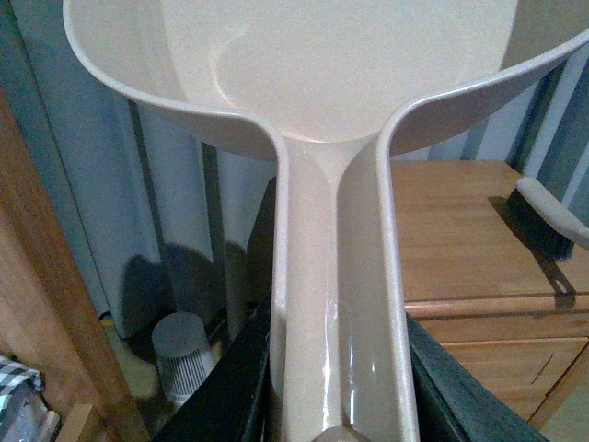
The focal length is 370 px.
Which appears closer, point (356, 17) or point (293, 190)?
point (293, 190)

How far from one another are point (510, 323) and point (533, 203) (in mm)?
190

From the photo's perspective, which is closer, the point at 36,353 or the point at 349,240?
the point at 349,240

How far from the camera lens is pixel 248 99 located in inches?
7.12

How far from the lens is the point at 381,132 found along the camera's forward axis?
0.090 m

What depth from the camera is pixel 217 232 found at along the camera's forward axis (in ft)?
2.716

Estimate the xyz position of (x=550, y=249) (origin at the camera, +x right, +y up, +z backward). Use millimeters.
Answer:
(379, -34, -537)

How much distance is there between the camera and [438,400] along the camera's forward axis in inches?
2.63

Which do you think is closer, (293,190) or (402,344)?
(402,344)

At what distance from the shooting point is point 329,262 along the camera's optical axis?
0.101 meters

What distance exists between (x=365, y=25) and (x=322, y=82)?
0.114 feet

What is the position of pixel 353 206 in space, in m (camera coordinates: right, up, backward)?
(0.016, 0.005, -0.099)

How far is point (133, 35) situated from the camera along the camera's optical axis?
17.3 cm

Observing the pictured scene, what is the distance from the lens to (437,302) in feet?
1.534

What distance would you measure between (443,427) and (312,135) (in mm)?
131

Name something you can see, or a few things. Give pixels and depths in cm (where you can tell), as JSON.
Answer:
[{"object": "cream dustpan", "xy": [313, 83], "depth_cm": 17.6}, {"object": "checked cloth", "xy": [19, 377]}]

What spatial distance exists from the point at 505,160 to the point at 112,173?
2.796 feet

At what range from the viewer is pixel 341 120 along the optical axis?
0.554ft
